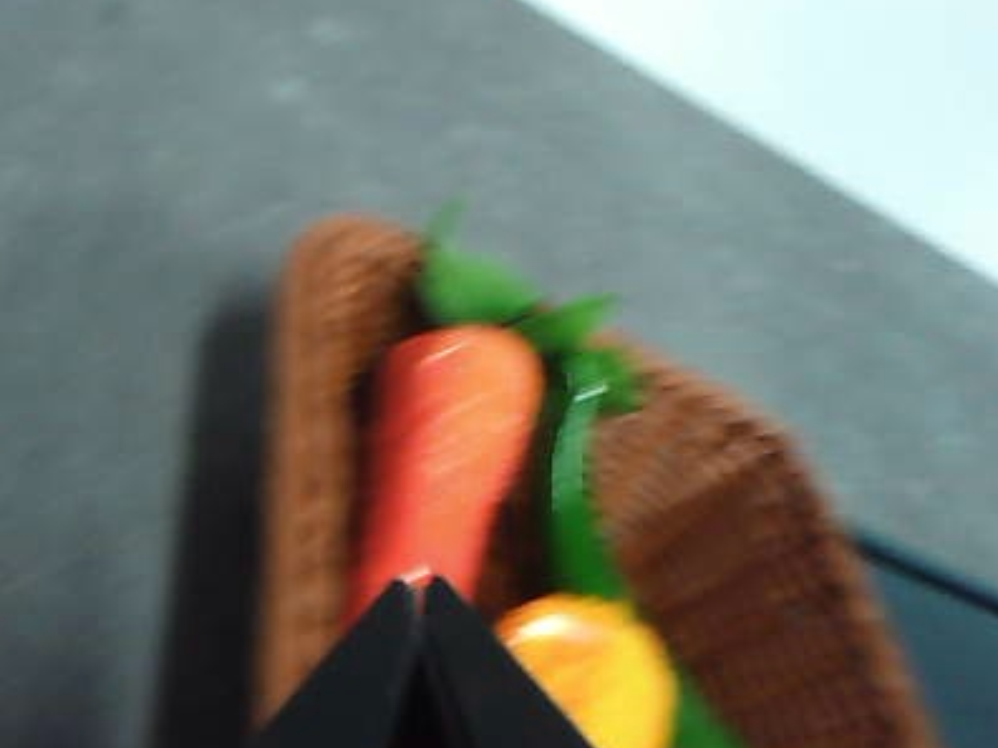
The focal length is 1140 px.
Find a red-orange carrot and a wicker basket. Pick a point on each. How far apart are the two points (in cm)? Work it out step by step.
Red-orange carrot: pixel (459, 389), depth ≈ 29.1 cm
Wicker basket: pixel (744, 572), depth ≈ 36.6 cm
Difference across the image ≈ 11.2 cm
Depth difference = 36.6 - 29.1 = 7.5 cm
Total distance = √(difference across the image² + depth difference²) = √(11.2² + 7.5²) = 13.5 cm
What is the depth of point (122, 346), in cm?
33.3
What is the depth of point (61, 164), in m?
0.374
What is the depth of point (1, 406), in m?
0.293
